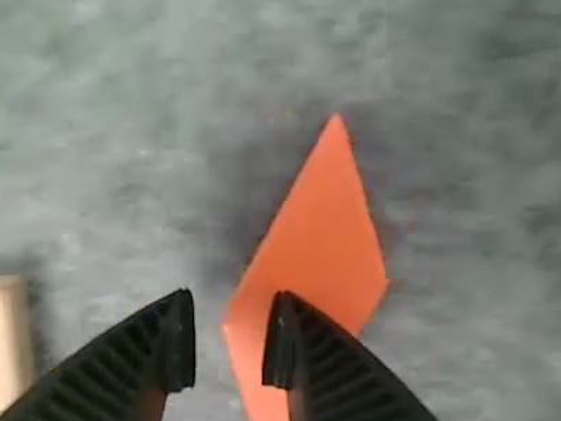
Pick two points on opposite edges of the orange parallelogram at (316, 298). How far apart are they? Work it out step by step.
Real size ≈ 2.7 cm
Edges: (250, 261), (363, 324)
Size in pixels = √((363 − 250)² + (324 − 261)²) = 129 px
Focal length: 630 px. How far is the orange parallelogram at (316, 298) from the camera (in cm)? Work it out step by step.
Depth = focal length × real size ÷ size in pixels = 630 × 2.7 ÷ 129 = 13.2 cm
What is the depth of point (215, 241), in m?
0.13
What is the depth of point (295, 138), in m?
0.13
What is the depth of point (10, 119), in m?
0.13
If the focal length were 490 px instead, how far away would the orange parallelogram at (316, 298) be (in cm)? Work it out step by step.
Depth = focal length × real size ÷ size in pixels = 490 × 2.7 ÷ 129 = 10.3 cm
